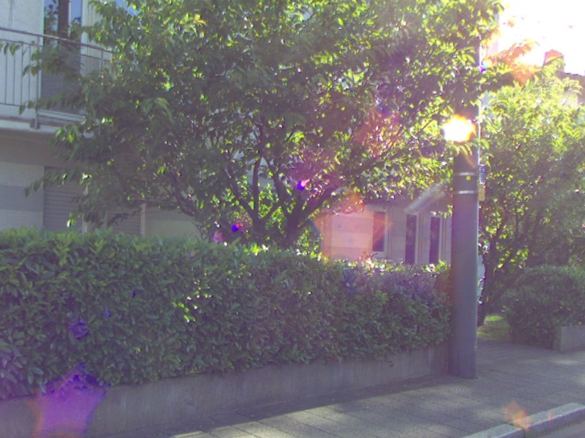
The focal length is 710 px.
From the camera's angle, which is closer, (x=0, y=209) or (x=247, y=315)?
(x=247, y=315)

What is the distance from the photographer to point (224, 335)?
226 inches

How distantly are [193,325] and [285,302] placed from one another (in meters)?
1.14

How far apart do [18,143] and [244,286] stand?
4.70 m

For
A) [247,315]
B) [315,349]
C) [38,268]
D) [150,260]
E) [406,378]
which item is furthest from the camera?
[406,378]

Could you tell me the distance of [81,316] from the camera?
459 cm

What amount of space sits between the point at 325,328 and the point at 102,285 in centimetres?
265

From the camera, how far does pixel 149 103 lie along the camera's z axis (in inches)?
239

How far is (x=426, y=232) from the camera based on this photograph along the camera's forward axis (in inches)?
668

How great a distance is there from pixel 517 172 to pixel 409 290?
6.15 meters

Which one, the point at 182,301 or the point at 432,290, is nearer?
the point at 182,301

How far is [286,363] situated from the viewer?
646 cm

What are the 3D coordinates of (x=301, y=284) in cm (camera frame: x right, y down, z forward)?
(6, 57, 646)

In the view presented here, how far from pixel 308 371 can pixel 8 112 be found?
4634 mm

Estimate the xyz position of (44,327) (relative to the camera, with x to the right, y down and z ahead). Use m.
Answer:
(-1.64, 0.69, 4.45)

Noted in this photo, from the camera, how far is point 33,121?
8.32 m

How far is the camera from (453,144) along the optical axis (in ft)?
27.0

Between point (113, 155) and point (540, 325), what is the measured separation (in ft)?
23.8

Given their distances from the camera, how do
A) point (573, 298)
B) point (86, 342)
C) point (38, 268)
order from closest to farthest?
point (38, 268), point (86, 342), point (573, 298)

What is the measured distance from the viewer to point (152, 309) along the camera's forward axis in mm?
5114

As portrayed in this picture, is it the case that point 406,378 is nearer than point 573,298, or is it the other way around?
point 406,378

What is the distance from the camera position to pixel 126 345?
4.92 meters

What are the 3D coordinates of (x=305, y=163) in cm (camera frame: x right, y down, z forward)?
(11, -56, 774)
